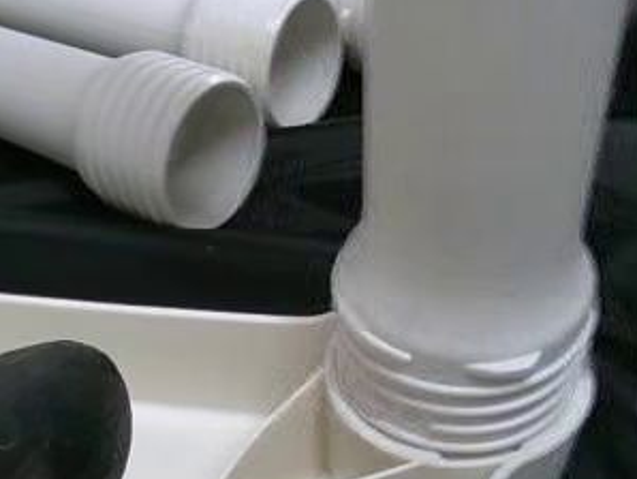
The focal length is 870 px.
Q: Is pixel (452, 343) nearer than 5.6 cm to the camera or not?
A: no
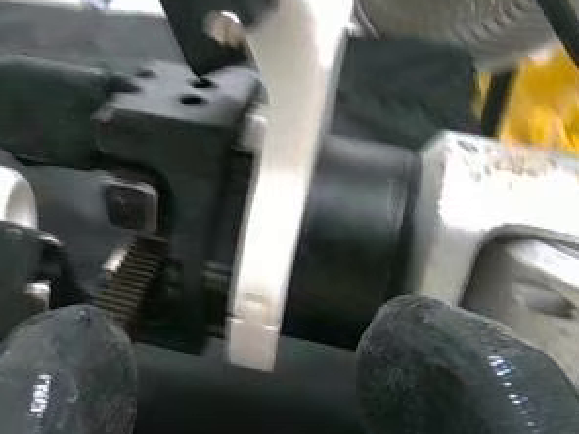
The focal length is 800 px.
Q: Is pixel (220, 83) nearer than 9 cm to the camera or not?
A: no
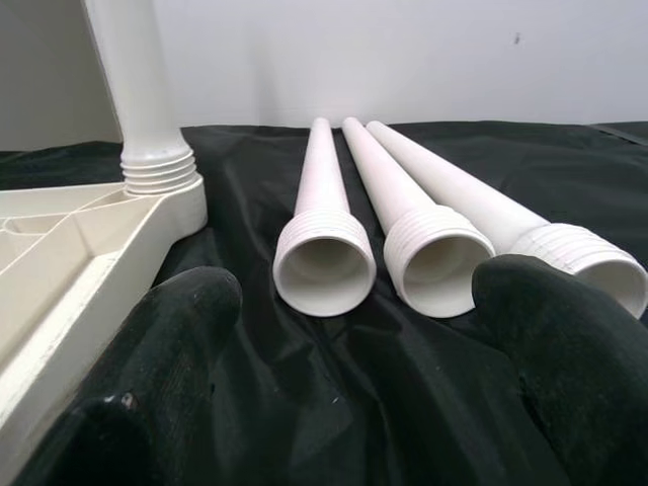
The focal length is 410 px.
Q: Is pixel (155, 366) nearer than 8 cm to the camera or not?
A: yes
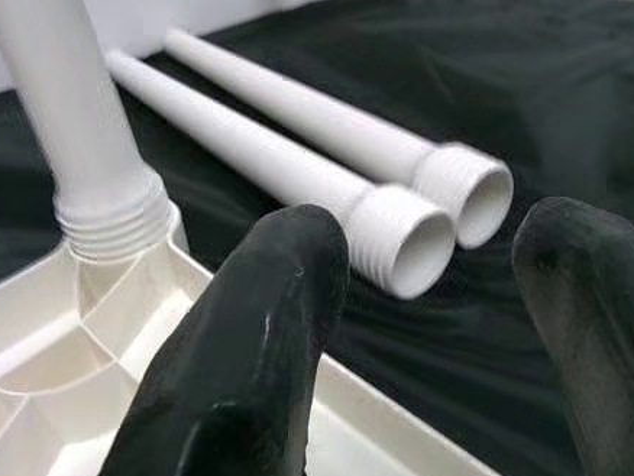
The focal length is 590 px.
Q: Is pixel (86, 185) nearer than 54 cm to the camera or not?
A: yes
